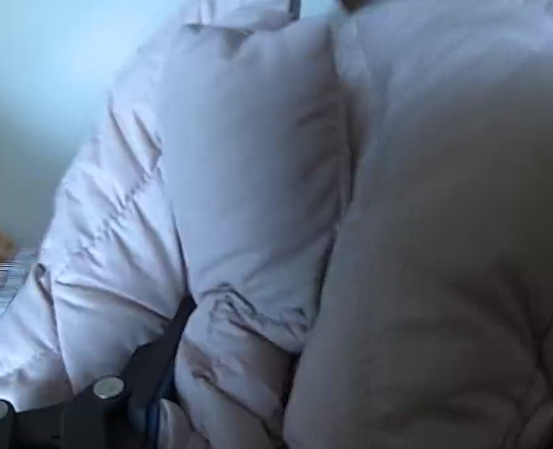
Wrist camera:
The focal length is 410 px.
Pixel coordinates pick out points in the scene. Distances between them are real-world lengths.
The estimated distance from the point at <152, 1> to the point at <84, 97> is 0.714 m.
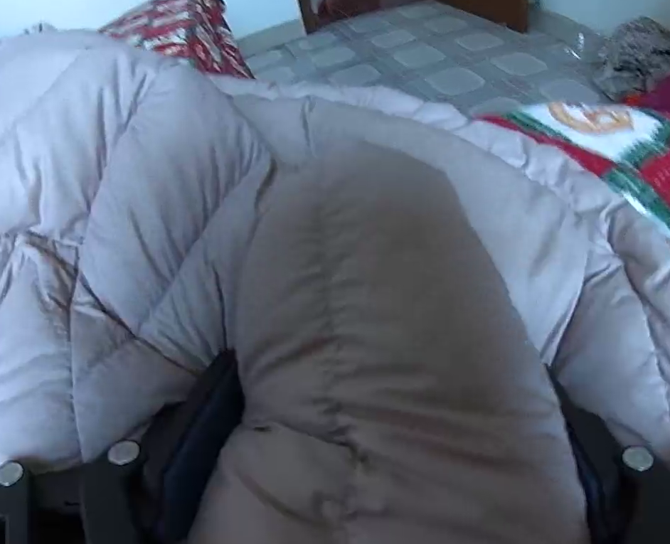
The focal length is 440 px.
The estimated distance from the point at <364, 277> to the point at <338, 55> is 1.954 m.
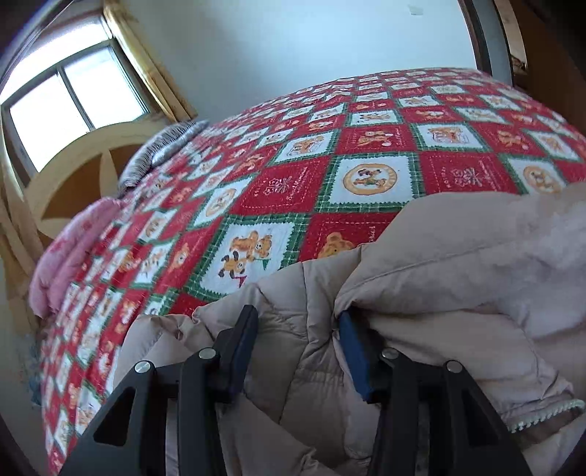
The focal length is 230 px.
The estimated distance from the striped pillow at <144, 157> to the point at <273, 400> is 1.288 m.
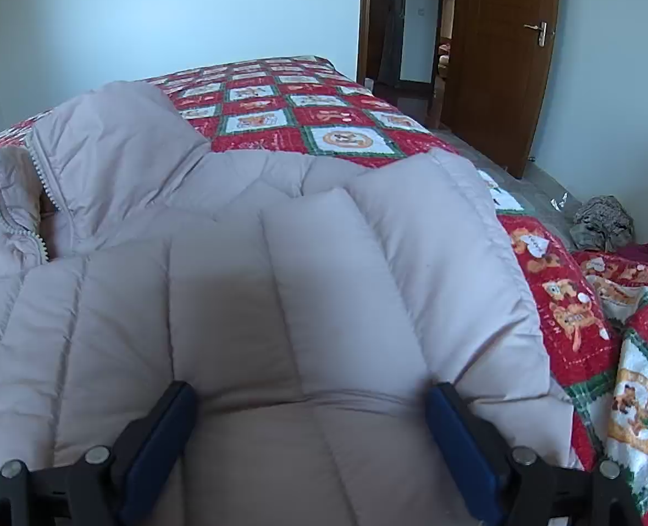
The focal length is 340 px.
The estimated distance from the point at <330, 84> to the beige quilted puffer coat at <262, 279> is 0.585 m.
